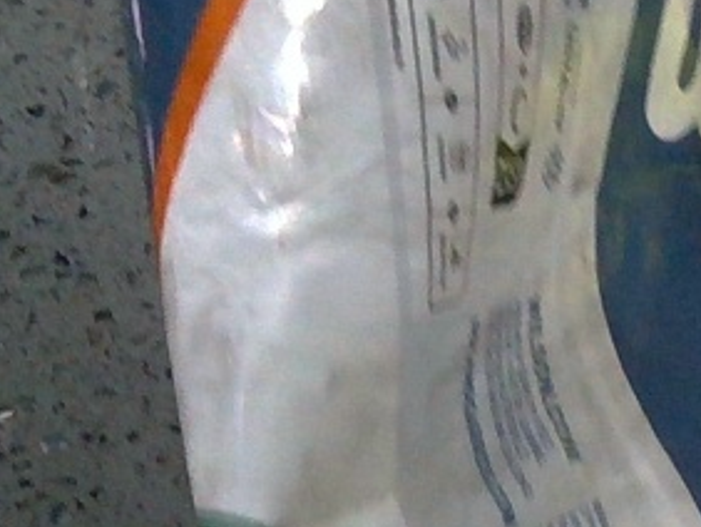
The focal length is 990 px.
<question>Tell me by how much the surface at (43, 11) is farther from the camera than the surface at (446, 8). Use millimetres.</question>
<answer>65 mm.</answer>
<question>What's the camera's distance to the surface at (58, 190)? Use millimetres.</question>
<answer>143 mm.</answer>
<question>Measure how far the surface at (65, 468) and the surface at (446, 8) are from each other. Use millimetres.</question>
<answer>84 mm.</answer>
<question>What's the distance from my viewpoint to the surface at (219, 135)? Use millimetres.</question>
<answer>82 mm.</answer>
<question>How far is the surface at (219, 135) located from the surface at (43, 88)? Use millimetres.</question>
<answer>72 mm.</answer>
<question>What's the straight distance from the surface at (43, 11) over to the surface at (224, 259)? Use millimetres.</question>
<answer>82 mm.</answer>
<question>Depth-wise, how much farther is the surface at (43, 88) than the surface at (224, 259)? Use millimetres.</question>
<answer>65 mm.</answer>
